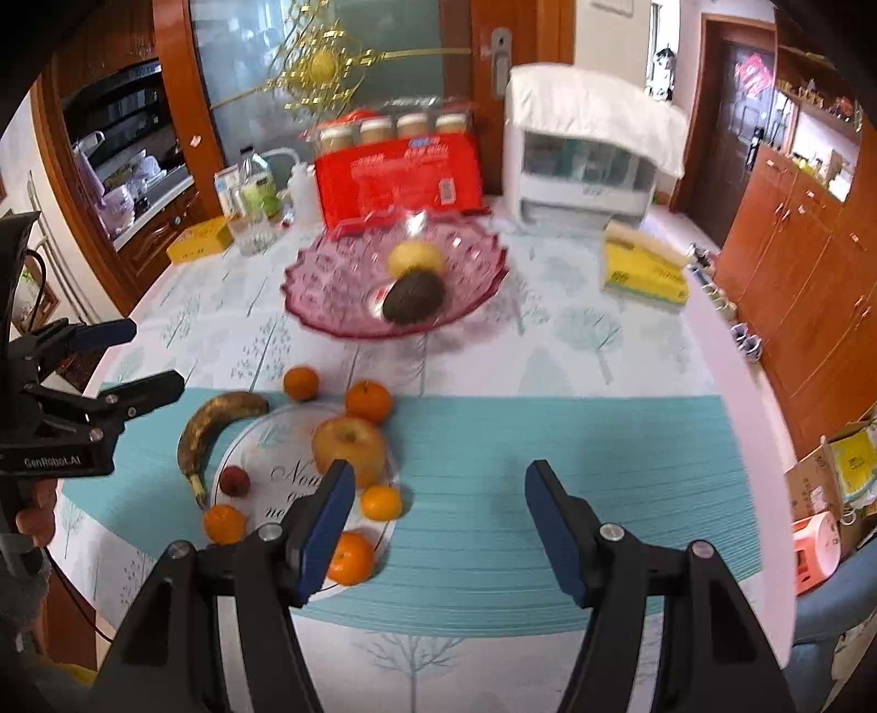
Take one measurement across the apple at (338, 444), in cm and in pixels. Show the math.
Actual span ≈ 6.4 cm
Endpoints: (313, 434), (384, 463)
Span in pixels = √((384 − 313)² + (463 − 434)²) = 77 px
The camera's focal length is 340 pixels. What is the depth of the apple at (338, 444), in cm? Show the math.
Distance = focal length × actual span / span in pixels = 340 × 6.4 / 77 = 28.3 cm
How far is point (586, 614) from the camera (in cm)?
20.8
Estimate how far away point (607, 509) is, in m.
0.26
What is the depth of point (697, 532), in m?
0.23
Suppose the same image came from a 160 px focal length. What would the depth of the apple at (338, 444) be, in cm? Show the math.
Distance = focal length × actual span / span in pixels = 160 × 6.4 / 77 = 13.3 cm
